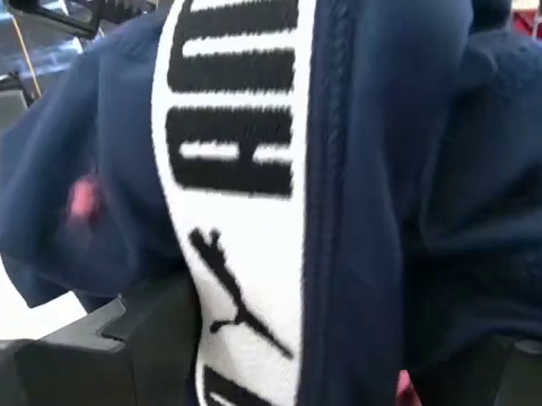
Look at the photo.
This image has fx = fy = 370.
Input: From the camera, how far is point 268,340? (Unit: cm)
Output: 7.9 cm, roughly.
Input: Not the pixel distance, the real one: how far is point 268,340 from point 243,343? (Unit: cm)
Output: Roughly 0.7 cm in a straight line.
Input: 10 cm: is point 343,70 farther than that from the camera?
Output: nope
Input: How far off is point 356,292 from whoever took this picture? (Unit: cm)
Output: 7.0 cm, roughly.
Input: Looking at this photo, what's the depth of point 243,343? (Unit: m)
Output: Roughly 0.084 m.
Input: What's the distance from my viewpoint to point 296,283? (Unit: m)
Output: Around 0.072 m.
